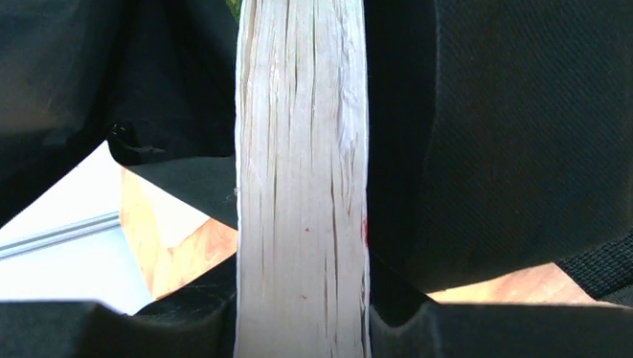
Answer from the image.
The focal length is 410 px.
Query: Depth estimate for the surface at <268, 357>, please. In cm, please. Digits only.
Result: 7.7
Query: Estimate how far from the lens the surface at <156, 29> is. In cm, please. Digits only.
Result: 24.6
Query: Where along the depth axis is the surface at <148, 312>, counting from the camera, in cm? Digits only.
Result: 7.2
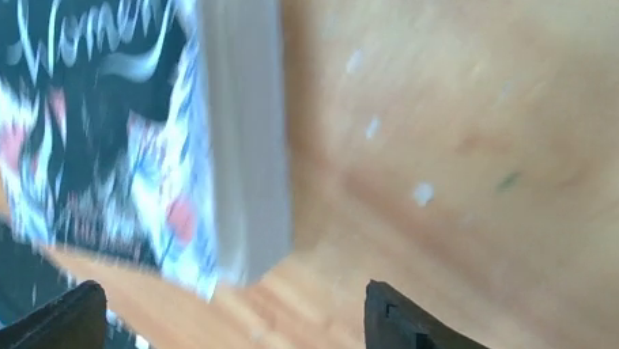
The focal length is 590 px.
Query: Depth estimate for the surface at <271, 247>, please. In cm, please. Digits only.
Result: 20.1
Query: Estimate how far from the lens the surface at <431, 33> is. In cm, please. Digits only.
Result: 17.6
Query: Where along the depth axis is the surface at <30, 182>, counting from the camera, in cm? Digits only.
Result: 23.4
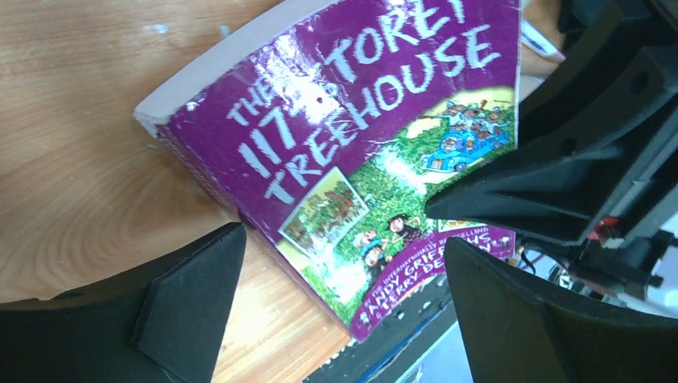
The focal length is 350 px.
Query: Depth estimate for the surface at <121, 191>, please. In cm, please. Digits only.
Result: 12.2
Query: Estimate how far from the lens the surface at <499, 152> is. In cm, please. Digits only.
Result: 16.6
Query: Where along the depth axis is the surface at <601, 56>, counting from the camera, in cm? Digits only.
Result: 14.1
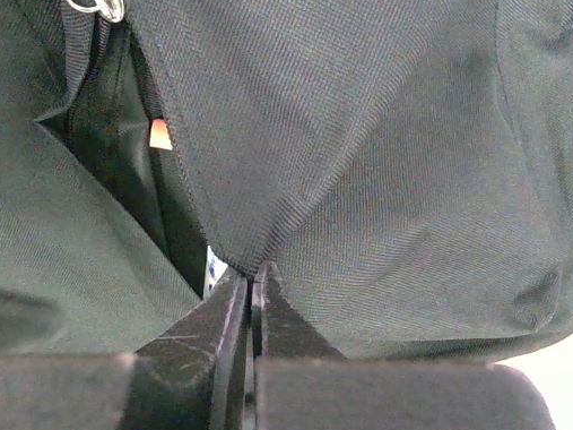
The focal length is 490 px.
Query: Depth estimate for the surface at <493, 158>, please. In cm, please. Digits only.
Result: 22.9
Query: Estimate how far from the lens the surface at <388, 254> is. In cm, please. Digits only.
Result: 21.4
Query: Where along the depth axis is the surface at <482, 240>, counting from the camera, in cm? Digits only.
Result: 23.4
